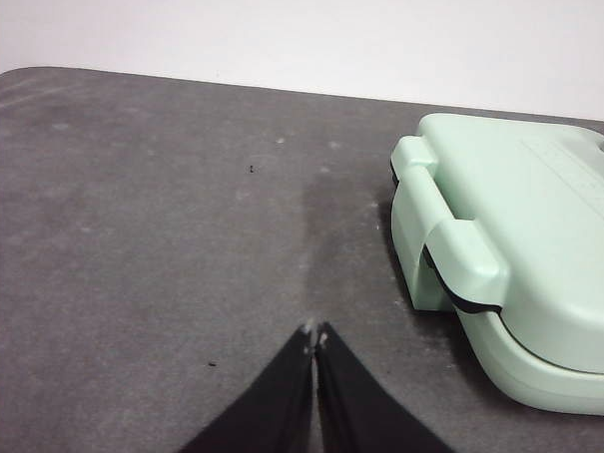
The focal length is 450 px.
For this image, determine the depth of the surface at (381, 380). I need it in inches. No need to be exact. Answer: Roughly 10 in.
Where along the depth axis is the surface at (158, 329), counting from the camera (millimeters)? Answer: Looks like 271 mm.
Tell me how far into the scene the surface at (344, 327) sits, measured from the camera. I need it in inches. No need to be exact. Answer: Somewhere near 11 in.
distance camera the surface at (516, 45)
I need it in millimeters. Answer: Looks like 667 mm.
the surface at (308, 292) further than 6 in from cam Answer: Yes
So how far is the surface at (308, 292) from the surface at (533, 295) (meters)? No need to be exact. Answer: The distance is about 0.15 m.
